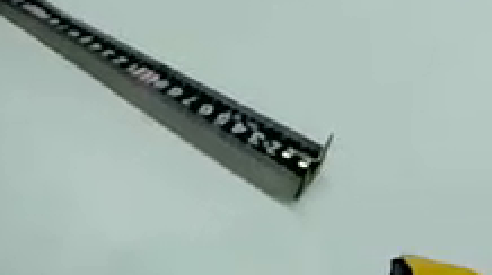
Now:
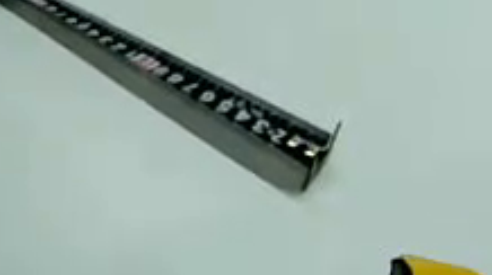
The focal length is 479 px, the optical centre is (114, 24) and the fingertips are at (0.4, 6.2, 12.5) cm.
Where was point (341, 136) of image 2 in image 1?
[333, 148]
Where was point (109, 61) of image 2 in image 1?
[111, 74]
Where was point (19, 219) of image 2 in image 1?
[23, 224]
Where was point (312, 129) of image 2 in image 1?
[305, 141]
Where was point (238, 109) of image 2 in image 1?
[234, 122]
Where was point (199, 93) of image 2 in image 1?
[198, 106]
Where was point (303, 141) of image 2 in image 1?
[296, 152]
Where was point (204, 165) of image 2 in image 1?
[200, 175]
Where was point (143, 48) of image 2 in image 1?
[143, 62]
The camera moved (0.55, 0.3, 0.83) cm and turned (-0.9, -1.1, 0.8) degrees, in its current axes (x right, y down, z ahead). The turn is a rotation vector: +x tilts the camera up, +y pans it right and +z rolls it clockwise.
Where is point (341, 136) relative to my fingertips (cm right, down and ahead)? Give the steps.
Same point in image 1: (333, 148)
Lens distortion: too large to triangulate
Depth ≈ 20.0 cm
Right of the camera ≈ 10.5 cm
Down from the camera ≈ 5.2 cm
From the fingertips = (right, down, depth) - fingertips = (10.5, 5.2, 20.0) - (0.4, 6.2, 12.5) = (10.1, -1.0, 7.5) cm
Between the fingers? no
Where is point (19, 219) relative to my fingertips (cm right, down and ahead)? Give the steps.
Same point in image 1: (23, 224)
Lens distortion: significant, but it mostly cancels in the depth
Corrected for the turn = (23, 224) rotated by (0.9, 1.1, -0.8) degrees = (36, 216)
Parallax in x = 36 - 19 = 17 px
Pixels from centre = 36 - 114 = -78 px
Depth = (focal length × move right - pixels from centre × move ahead) / parallax = (479 × 0.55 - (-78) × 0.83) / 17 = (263.45 - (-64.74)) / 17 = 328.19 / 17 = 19.3 cm
Right of the camera ≈ -4.1 cm
Down from the camera ≈ 8.5 cm
From the fingertips = (right, down, depth) - fingertips = (-4.1, 8.5, 19.3) - (0.4, 6.2, 12.5) = (-4.5, 2.3, 6.8) cm
Between the fingers? no
